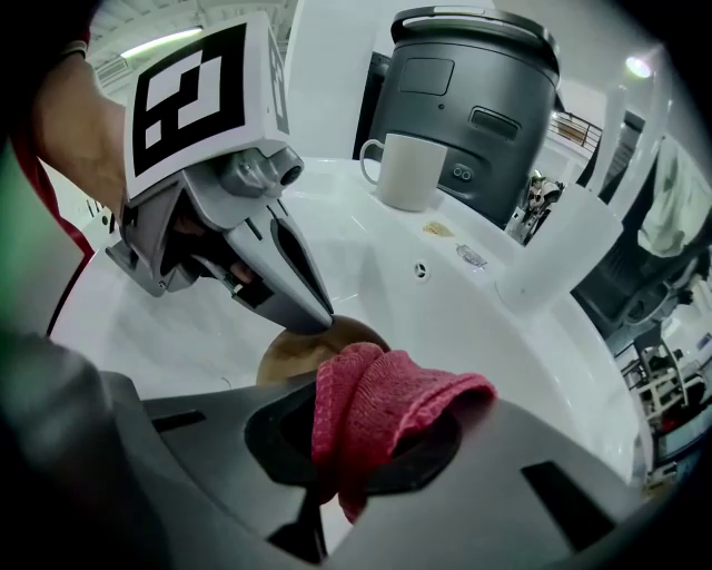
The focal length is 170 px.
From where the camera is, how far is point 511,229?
17.20 inches

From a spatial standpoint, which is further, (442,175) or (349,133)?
(349,133)

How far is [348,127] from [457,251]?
0.583m

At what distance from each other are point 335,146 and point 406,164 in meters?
0.464

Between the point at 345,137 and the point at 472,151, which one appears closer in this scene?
the point at 472,151

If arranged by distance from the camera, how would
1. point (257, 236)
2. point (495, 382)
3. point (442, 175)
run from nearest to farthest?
point (257, 236) < point (495, 382) < point (442, 175)

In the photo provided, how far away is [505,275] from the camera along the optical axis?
129 millimetres

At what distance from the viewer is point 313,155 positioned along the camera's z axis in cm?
47.5

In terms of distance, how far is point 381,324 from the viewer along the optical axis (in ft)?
0.825

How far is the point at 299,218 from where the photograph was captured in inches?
10.95

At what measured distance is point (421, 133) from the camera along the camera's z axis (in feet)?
1.230

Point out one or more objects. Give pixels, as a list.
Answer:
- tan bowl (290,354)
- folded red cloth (384,406)
- grey rice cooker (467,89)

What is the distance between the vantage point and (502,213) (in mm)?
371

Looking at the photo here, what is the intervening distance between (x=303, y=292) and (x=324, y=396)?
6.5 cm

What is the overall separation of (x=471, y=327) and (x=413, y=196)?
0.579 feet

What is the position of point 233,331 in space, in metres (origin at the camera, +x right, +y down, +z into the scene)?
(-0.181, 0.070, 0.207)

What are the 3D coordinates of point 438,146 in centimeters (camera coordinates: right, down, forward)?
(9.9, -16.6, 15.9)

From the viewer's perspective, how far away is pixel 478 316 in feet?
0.444
